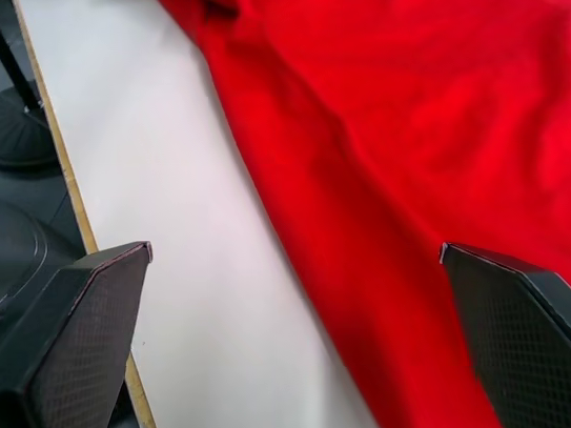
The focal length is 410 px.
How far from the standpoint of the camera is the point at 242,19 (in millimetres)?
232

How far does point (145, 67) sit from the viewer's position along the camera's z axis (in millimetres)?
223

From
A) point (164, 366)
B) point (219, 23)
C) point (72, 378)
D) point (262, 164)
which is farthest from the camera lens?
point (219, 23)

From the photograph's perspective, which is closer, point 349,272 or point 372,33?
point 349,272

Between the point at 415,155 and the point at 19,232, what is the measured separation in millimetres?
352

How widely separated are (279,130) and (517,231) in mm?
108

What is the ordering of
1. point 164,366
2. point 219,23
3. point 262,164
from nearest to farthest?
point 164,366
point 262,164
point 219,23

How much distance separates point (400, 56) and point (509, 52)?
6.1 cm

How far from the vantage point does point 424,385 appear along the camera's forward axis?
0.129m

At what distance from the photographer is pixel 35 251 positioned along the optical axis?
37.8 cm

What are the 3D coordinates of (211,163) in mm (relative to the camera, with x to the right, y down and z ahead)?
(-33, -23, 186)

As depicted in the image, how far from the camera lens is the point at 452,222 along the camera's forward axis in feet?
0.539

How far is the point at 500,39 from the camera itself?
23.5cm

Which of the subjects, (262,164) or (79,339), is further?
(262,164)

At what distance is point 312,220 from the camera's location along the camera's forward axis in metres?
0.165

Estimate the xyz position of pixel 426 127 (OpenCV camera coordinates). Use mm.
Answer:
(66, -40, 195)

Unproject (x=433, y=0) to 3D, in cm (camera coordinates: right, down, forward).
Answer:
(9.3, -13.4, 26.0)

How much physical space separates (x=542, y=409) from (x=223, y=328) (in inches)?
3.90

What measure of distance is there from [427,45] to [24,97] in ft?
3.805

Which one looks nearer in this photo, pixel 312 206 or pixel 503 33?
pixel 312 206

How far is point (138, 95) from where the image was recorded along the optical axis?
21.1 cm

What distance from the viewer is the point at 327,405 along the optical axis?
0.425 feet

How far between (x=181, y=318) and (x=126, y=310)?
61mm
